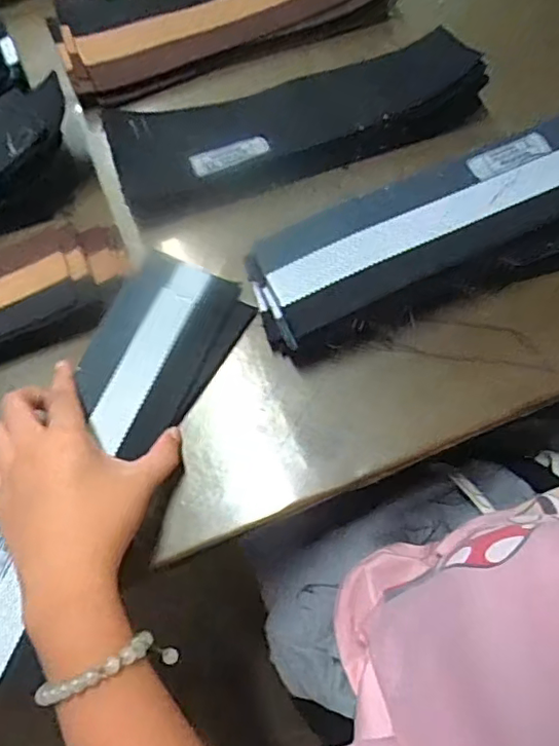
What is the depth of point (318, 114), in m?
0.468
